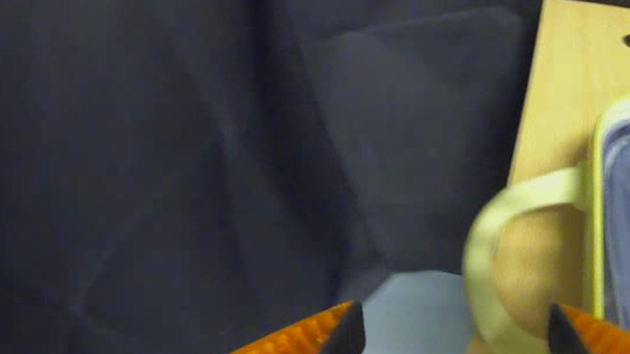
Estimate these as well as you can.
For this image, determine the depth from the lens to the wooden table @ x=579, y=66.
0.316 metres
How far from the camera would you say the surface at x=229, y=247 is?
0.634 metres
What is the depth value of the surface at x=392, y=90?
0.621 metres
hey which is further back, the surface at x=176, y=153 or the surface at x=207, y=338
the surface at x=207, y=338
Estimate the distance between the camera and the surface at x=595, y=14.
0.389 metres
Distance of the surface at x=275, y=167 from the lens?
0.653 metres
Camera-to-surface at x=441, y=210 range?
0.787 metres
